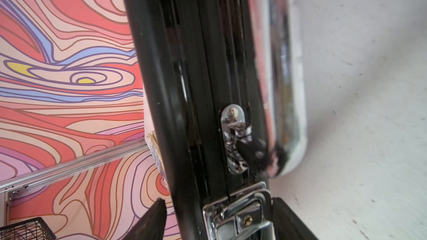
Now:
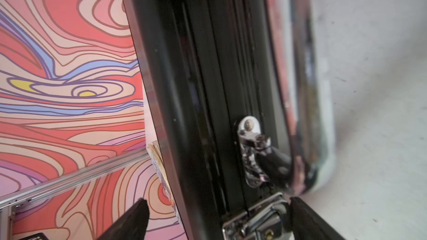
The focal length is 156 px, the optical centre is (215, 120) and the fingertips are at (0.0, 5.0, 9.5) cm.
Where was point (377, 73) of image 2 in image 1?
[383, 56]
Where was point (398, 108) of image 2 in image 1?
[401, 90]
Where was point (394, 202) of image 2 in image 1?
[393, 182]
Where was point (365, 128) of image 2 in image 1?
[368, 110]
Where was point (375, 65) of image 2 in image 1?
[381, 48]
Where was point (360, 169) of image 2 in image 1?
[361, 151]
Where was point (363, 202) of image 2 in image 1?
[362, 183]
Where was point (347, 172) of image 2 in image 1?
[347, 155]
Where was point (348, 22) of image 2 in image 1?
[357, 4]
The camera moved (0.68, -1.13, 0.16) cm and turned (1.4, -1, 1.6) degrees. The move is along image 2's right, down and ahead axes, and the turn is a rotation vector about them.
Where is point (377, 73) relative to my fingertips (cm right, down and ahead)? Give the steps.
In image 1: (383, 56)
Lens distortion: small
Without the rotation = (383, 56) rotated by (-1.4, 1, -1.6) degrees = (385, 55)
Parallax in y = 55 − 73 = -18 px
Pixels from centre = 55 − 120 = -65 px
Depth = (focal length × move down − pixels from centre × move ahead) / parallax = (156 × (-1.13) − (-65) × 0.16) / (-18) = (-176.28 − (-10.4)) / (-18) = -165.88 / (-18) = 9.2 cm
Right of the camera ≈ 9.6 cm
Down from the camera ≈ -2.6 cm
From the fingertips = (right, down, depth) − fingertips = (9.6, -2.6, 9.2) − (0.0, 5.0, 9.5) = (9.6, -7.6, -0.3) cm
Between the fingers? no
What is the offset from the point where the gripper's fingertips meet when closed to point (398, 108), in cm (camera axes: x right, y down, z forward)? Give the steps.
In image 1: (401, 90)
Lens distortion: small
Without the rotation = (401, 90) rotated by (-1.4, 1, -1.6) degrees = (406, 88)
Parallax in y = 88 − 108 = -20 px
Pixels from centre = 88 − 120 = -32 px
Depth = (focal length × move down − pixels from centre × move ahead) / parallax = (156 × (-1.13) − (-32) × 0.16) / (-20) = (-176.28 − (-5.12)) / (-20) = -171.16 / (-20) = 8.6 cm
Right of the camera = (x − centre x) × depth / focal length = (398 − 215) × 8.6 / 156 = 10.1 cm
Down from the camera = (y − centre y) × depth / focal length = (108 − 120) × 8.6 / 156 = -0.7 cm
From the fingertips = (right, down, depth) − fingertips = (10.1, -0.7, 8.6) − (0.0, 5.0, 9.5) = (10.1, -5.7, -0.9) cm
Between the fingers? no
